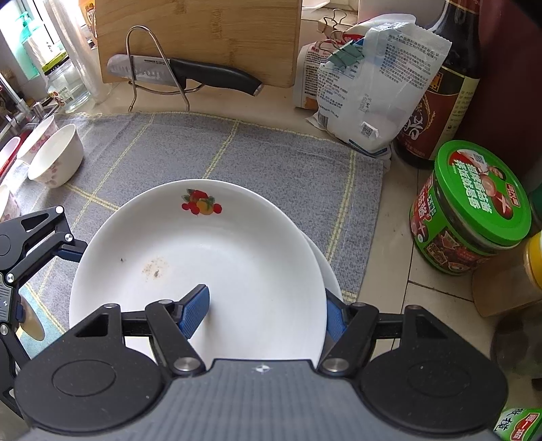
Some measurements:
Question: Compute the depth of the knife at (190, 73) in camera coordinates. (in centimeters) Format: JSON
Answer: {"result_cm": 25.5}

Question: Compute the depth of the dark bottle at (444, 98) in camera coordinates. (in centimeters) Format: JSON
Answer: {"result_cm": 15.6}

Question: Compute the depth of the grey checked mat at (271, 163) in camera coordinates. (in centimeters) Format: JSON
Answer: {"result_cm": 25.9}

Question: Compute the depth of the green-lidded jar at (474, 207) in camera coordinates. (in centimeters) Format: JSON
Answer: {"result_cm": 12.6}

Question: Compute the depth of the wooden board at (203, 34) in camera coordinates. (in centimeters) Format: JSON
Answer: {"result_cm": 23.0}

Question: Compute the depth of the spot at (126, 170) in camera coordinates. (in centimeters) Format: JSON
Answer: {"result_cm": 28.6}

